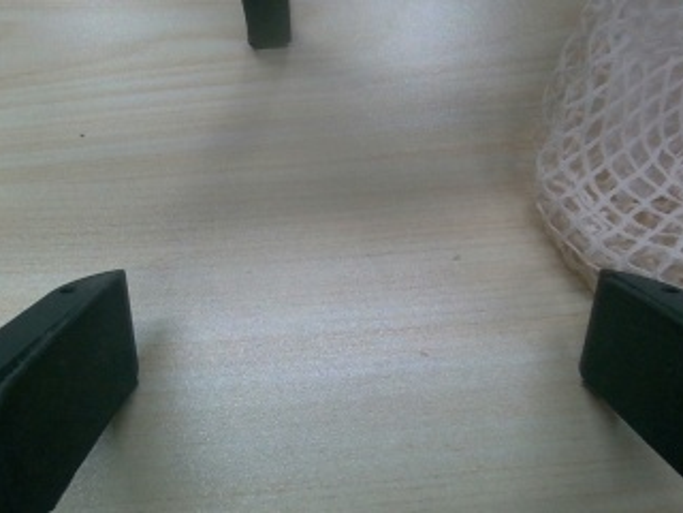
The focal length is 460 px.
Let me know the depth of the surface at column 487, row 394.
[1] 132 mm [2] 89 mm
[2]
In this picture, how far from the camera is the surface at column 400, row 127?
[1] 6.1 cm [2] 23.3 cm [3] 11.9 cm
[3]
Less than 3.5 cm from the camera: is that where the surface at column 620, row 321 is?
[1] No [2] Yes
[1]
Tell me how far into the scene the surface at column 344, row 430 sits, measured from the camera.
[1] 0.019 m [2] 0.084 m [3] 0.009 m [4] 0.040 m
[2]
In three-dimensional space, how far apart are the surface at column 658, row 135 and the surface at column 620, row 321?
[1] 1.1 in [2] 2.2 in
[2]
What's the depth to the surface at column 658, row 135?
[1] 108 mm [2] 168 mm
[1]
